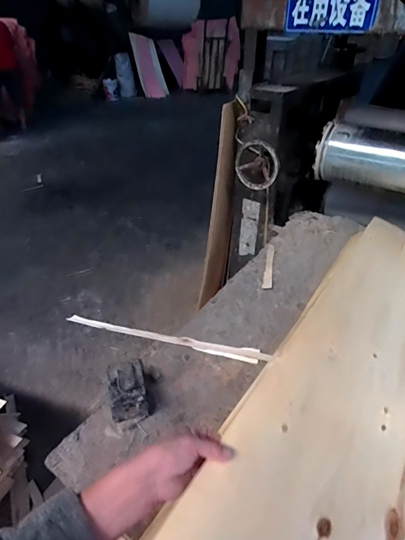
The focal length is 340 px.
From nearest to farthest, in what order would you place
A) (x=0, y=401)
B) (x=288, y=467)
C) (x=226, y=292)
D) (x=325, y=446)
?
1. (x=288, y=467)
2. (x=325, y=446)
3. (x=226, y=292)
4. (x=0, y=401)

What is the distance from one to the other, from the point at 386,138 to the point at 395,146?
39 mm

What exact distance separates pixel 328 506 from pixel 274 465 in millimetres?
96

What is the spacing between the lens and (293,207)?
156.2cm

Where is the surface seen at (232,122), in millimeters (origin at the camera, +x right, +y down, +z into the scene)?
(105, -497, 1190)

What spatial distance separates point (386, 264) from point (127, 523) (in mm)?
855

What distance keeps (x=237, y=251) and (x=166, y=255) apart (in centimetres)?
114.1

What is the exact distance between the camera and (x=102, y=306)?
2.103 metres

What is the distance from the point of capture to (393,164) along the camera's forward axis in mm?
1134

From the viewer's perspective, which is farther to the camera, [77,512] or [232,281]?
[232,281]

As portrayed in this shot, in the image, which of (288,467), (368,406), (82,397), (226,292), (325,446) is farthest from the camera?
(82,397)

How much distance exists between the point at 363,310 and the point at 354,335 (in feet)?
0.314

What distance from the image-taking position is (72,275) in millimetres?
2359

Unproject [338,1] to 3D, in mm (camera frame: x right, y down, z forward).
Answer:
(343, -670, 888)

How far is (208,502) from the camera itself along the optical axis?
0.376 m

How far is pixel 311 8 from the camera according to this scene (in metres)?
0.924

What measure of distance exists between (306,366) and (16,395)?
1.529m

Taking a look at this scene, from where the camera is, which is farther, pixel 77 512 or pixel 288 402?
pixel 288 402

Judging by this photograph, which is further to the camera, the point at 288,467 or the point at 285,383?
the point at 285,383

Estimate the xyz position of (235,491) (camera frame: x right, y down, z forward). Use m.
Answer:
(0.039, 0.264, 0.391)

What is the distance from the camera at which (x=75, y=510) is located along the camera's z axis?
0.337 m

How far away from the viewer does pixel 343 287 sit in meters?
0.780

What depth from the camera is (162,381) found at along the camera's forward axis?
0.744 metres
